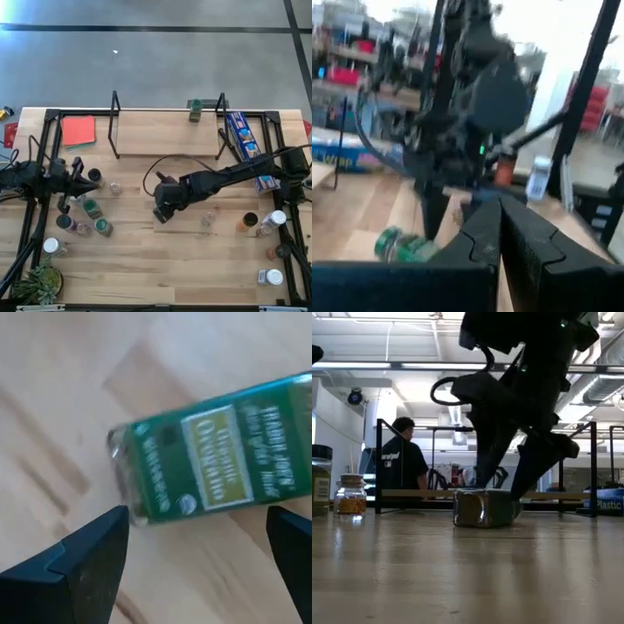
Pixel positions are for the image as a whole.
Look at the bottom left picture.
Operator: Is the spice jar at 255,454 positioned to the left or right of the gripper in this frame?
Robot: right
